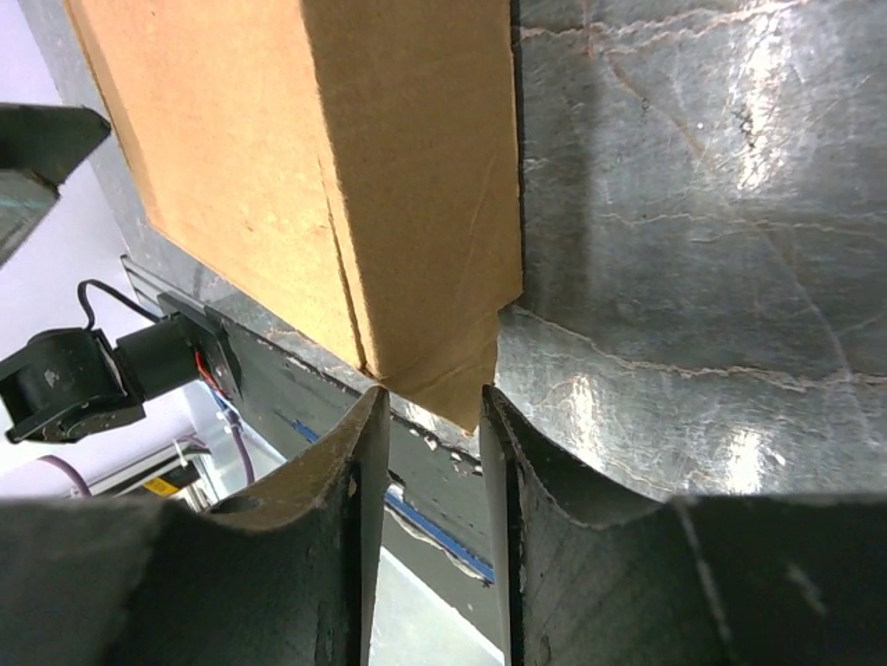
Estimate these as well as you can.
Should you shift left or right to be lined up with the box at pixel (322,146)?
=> Left
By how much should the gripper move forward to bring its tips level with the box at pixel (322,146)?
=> Roughly 0.009 m
